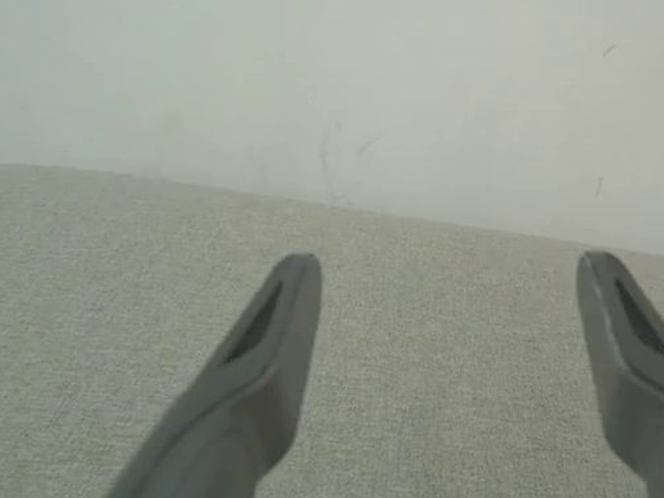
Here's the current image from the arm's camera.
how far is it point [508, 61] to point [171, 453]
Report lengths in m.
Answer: 0.538 m.
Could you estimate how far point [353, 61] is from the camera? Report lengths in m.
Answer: 0.577 m.
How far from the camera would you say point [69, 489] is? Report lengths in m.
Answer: 0.258 m.
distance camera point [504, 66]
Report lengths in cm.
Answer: 55.3 cm.
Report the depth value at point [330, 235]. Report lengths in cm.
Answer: 43.3 cm.
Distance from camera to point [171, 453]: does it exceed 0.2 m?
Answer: Nope.
